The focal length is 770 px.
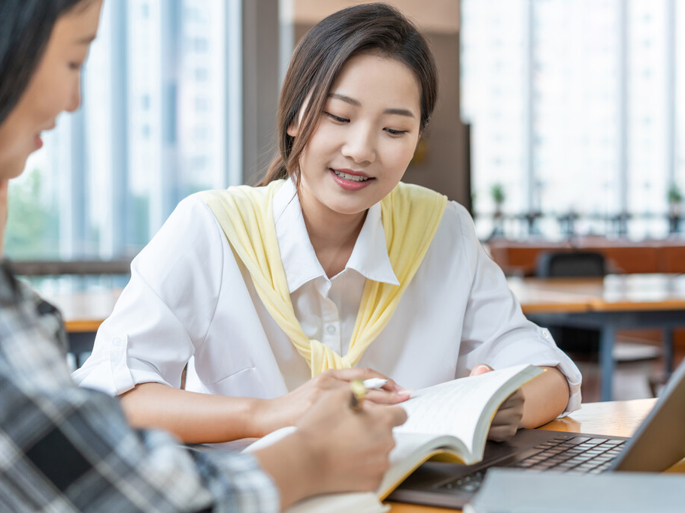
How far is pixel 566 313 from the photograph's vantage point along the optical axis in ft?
9.54

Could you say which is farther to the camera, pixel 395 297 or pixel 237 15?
pixel 237 15

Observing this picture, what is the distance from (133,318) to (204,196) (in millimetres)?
265

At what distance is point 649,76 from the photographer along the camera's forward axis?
972 centimetres

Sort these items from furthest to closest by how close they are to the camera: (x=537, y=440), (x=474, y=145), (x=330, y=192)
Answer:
1. (x=474, y=145)
2. (x=330, y=192)
3. (x=537, y=440)

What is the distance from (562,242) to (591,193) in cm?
345

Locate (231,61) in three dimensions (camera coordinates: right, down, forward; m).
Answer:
(-0.68, -1.20, 4.75)

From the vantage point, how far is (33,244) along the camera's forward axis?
13.7 ft

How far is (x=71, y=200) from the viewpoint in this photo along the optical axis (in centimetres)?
421

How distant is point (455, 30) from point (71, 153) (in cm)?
283

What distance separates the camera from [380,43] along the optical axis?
46.7 inches

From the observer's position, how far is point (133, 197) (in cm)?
446

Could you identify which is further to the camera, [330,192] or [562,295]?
[562,295]

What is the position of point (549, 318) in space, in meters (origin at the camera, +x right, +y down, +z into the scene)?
(0.88, 0.27, 3.25)

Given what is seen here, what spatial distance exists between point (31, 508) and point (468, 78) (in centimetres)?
902

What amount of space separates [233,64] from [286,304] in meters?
3.84

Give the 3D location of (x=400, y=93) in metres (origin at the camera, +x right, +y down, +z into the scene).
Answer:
(0.09, -0.25, 1.16)

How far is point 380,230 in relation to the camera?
1328 mm

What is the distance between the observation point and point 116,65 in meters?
4.32

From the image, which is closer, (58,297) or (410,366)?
(410,366)

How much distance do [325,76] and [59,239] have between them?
11.4ft

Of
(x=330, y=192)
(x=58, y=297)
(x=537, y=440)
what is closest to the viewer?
(x=537, y=440)

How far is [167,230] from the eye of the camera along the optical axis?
1.18 metres
